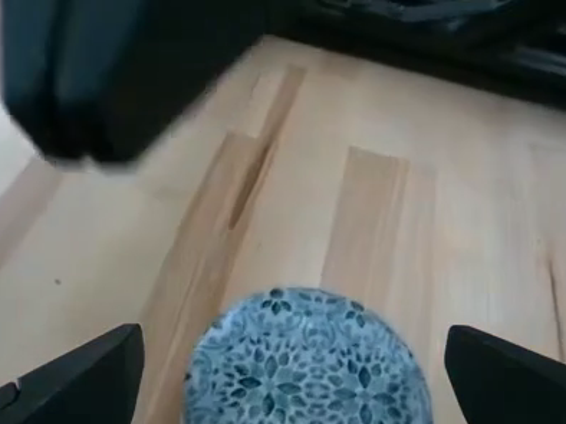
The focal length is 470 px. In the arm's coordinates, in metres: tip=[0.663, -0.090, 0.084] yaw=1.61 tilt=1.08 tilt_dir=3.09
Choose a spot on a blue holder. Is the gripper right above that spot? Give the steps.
Blue holder: at (309, 395)
Going straight down, the gripper lands at: (289, 363)
Error right in the picture ≈ 0.005 m
Error up in the picture ≈ -0.008 m
Picture right, in the arm's axes = (cos(yaw), sin(yaw)) = (cos(1.61), sin(1.61)) = (-0.039, 0.999)
Picture up, in the arm's axes = (-sin(yaw), cos(yaw)) = (-0.999, -0.039)
Move = error right * picture right + error up * picture up = 0.005 * (-0.039, 0.999) + (-0.008) * (-0.999, -0.039) = (0.008, 0.005) m
New position = tip + move = (0.663, -0.090) + (0.008, 0.005) = (0.671, -0.085) m
Length of the move = sqrt(0.008^2 + 0.005^2) = 0.009 m
Lined up (within 0.02 m)? 0.009 < 0.02, so yes
